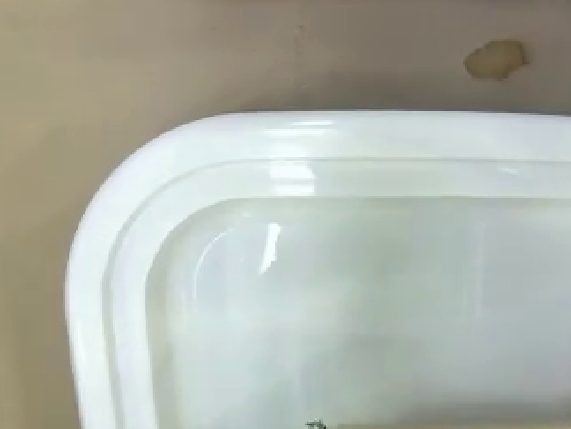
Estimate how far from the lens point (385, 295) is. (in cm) 16.0
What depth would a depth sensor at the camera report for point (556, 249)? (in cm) 15.6
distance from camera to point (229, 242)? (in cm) 15.7
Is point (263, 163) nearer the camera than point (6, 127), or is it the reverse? point (263, 163)
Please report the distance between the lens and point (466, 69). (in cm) 15.7
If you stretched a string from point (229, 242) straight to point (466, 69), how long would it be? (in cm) 7.4
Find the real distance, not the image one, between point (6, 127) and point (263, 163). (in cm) 7.9
